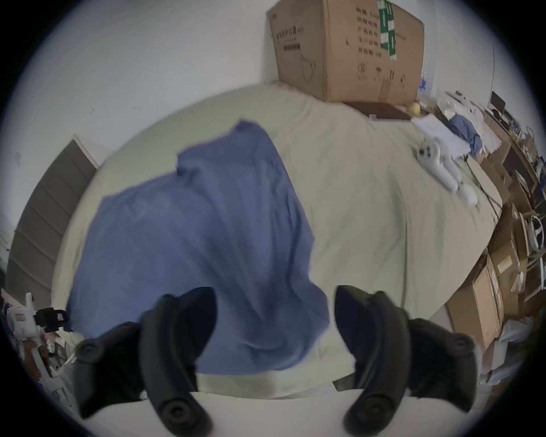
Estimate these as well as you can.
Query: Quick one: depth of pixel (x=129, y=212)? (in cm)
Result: Approximately 27.6 cm.
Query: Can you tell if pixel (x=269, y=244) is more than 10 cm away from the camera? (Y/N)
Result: Y.
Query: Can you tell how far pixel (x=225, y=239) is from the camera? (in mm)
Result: Close to 210 mm.
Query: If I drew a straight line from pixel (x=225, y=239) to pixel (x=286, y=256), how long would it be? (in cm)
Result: Roughly 8.4 cm.
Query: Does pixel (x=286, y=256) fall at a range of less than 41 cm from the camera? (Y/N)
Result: Y.
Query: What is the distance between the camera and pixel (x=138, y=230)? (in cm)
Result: Roughly 25.7 cm.
